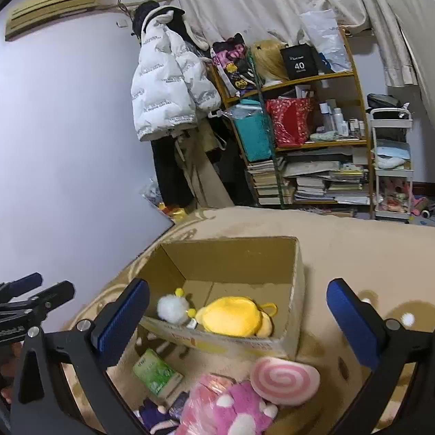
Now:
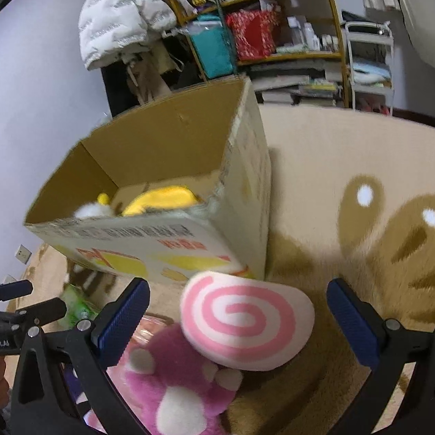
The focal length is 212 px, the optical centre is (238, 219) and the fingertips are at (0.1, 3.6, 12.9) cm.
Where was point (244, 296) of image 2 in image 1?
[285, 369]
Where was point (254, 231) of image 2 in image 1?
[293, 335]
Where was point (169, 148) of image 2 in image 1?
[235, 266]
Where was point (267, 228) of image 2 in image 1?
[299, 329]
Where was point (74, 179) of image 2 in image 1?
[155, 274]
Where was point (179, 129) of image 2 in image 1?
[245, 258]
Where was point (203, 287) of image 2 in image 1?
[265, 364]
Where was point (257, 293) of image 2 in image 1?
[292, 368]
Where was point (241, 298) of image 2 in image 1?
[284, 370]
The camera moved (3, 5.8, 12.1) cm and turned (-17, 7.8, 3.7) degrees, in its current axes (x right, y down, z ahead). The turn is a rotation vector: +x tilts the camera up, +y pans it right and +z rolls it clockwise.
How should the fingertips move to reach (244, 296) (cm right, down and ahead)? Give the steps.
Same point in image 1: (285, 369)
Lens distortion: too large to triangulate
Estimated depth: about 11.2 cm
Right of the camera: about 0.4 cm
Down from the camera: about 4.3 cm
Offset = (right, down, depth) - fingertips = (0.4, 4.3, 11.2) - (0.1, 3.6, 12.9) = (0.3, 0.7, -1.7) cm
Between the fingers? yes
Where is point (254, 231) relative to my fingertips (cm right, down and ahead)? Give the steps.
Same point in image 1: (293, 335)
Lens distortion: too large to triangulate
Estimated depth: about 13.2 cm
Right of the camera = (x - centre x) * depth / focal length = (254 - 238) * 13.2 / 212 = 1.0 cm
Down from the camera = (y - centre y) * depth / focal length = (231 - 219) * 13.2 / 212 = 0.7 cm
Offset = (right, down, depth) - fingertips = (1.0, 0.7, 13.2) - (0.1, 3.6, 12.9) = (0.9, -2.9, 0.3) cm
Between the fingers? no
